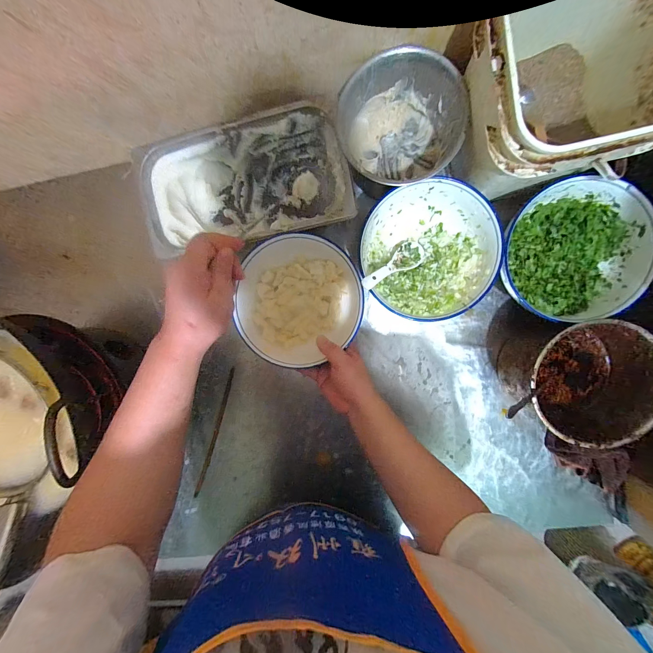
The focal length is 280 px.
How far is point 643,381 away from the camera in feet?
1.286

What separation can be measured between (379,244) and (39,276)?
0.673 meters

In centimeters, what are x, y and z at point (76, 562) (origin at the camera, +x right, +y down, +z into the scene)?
(-22.1, 20.9, 24.7)

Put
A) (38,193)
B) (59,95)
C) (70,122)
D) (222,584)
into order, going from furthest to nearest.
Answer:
(38,193), (70,122), (59,95), (222,584)

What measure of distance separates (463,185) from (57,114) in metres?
0.580

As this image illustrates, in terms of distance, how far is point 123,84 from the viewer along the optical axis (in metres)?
0.363

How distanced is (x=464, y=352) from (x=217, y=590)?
47.1cm

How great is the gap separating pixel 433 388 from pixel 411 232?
0.927ft

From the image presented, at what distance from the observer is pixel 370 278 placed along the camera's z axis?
411mm

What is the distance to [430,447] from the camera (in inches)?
20.53

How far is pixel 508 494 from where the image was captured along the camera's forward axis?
51.4cm

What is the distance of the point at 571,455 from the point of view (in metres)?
0.485

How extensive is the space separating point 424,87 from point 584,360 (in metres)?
0.491

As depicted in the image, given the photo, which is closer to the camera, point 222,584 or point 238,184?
point 222,584

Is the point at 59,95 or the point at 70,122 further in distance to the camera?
the point at 70,122

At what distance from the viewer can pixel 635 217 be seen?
393 millimetres

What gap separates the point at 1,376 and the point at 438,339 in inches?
27.21

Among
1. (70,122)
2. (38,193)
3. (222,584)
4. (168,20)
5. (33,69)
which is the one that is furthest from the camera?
(38,193)

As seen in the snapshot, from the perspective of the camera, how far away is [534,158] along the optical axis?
0.302 m

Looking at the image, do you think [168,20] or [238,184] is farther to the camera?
[238,184]

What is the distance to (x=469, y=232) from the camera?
17.24 inches

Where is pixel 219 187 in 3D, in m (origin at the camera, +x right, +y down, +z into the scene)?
(-0.192, -0.249, 0.502)

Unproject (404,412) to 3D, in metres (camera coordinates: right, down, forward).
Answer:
(0.147, 0.161, 0.522)
